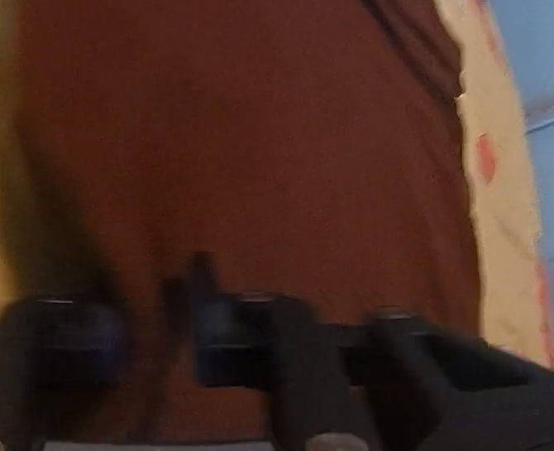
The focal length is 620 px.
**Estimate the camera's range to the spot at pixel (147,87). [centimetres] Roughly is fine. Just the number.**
16

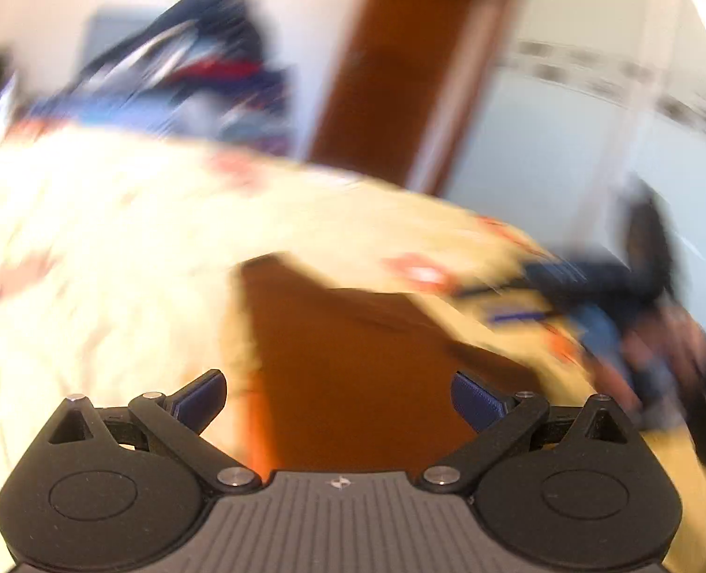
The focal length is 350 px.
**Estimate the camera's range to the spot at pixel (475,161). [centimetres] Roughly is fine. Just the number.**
146

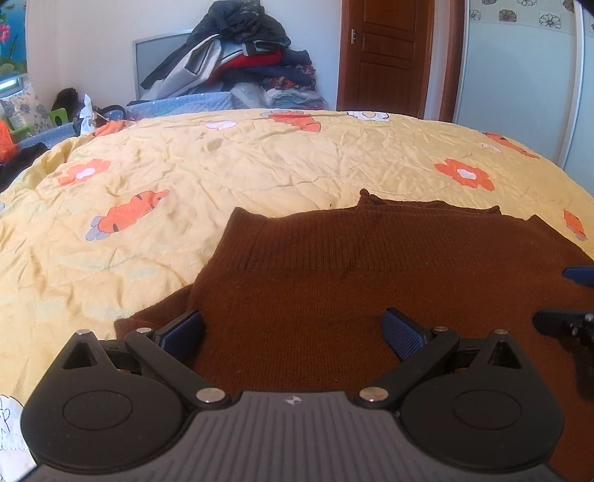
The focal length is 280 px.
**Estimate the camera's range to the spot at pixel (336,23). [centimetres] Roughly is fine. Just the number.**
174

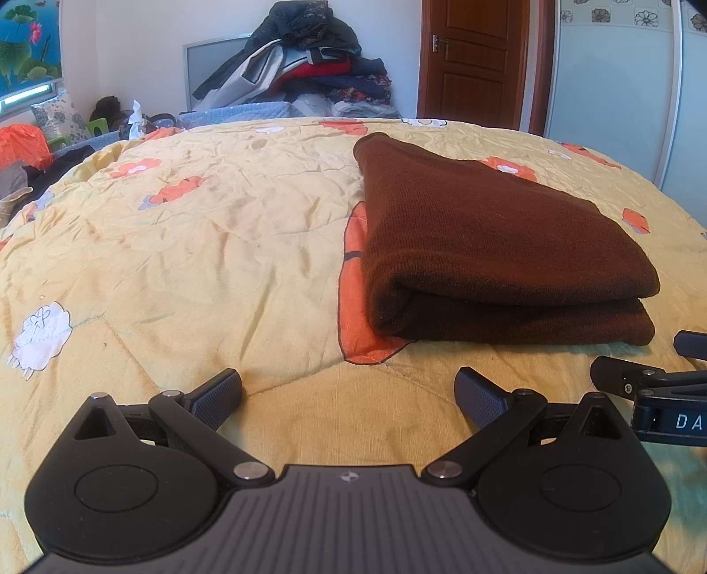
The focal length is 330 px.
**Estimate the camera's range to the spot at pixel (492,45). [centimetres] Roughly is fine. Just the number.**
187

